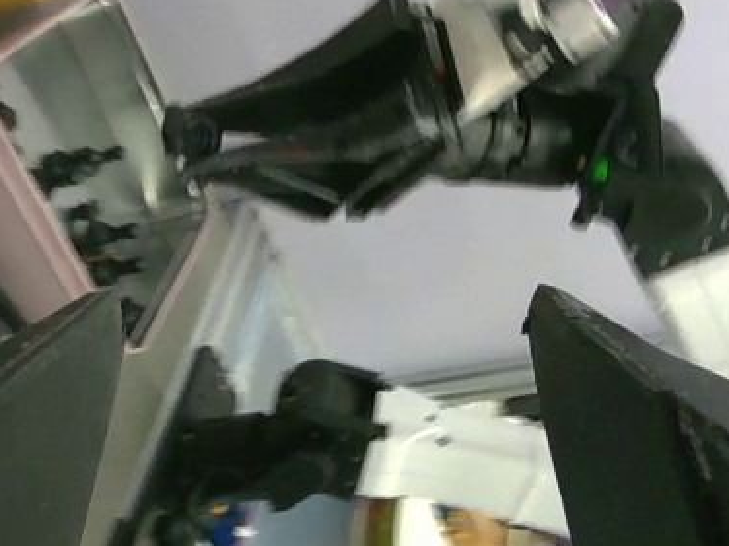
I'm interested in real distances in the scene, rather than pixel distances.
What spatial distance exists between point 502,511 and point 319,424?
0.135 m

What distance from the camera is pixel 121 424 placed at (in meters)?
0.504

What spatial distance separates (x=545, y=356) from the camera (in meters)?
0.138

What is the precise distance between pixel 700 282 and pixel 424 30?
8.08 inches

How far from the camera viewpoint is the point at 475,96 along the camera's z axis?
31.7cm

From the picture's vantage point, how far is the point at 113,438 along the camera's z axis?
491 mm

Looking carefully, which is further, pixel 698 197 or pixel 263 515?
pixel 263 515

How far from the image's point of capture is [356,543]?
0.895m

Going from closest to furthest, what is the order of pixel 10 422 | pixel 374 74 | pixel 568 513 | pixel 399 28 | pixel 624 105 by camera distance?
pixel 10 422 → pixel 568 513 → pixel 399 28 → pixel 374 74 → pixel 624 105

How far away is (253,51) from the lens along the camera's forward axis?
695mm

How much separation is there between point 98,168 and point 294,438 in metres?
0.225

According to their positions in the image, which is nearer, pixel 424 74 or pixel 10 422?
pixel 10 422

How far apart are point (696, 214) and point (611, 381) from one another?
31.2cm

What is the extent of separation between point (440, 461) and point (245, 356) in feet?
0.851

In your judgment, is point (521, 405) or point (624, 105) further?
point (521, 405)

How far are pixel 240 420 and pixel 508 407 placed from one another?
444 mm

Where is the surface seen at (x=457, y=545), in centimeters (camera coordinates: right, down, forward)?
(11.2, 33.0, 96.4)

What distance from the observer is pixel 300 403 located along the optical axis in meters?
0.513

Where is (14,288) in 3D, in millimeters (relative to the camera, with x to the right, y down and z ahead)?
(-188, 8, 398)

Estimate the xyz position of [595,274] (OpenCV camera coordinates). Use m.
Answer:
(0.250, 0.001, 0.844)

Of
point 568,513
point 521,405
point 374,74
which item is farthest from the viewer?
point 521,405

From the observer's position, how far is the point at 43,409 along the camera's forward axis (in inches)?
4.20

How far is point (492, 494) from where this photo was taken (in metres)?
0.517
